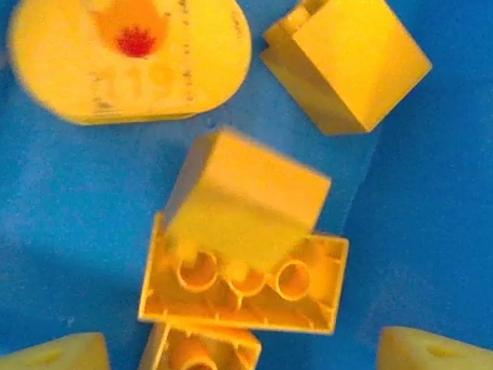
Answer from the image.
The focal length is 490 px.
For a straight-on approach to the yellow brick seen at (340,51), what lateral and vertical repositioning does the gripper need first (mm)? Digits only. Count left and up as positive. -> (-30, 42)
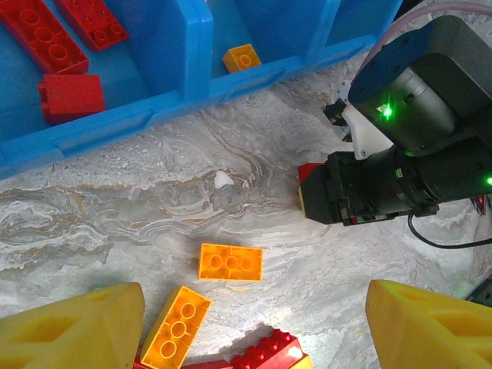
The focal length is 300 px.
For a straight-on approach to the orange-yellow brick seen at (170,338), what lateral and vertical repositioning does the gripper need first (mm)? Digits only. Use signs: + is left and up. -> (68, -148)
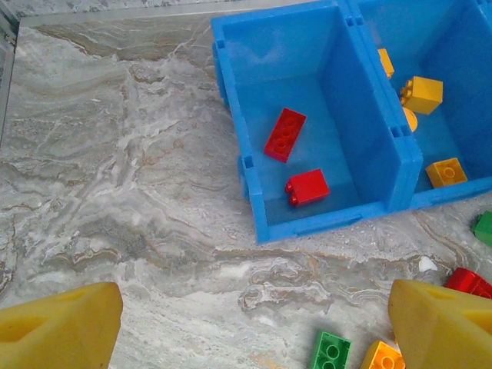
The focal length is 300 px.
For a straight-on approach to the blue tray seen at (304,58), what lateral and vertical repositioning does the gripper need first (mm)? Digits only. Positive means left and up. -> (-67, 52)
